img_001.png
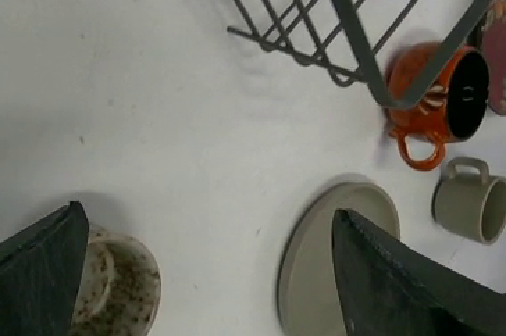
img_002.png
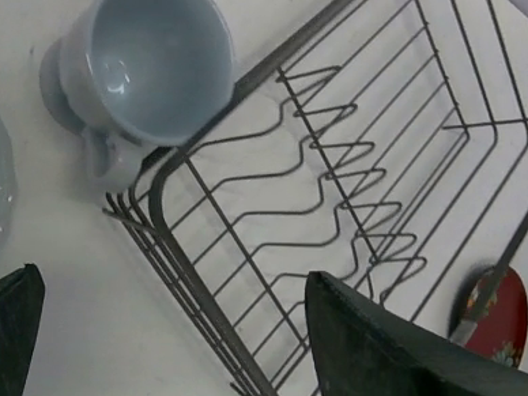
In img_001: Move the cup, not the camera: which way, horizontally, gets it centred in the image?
left
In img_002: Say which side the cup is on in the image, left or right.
left
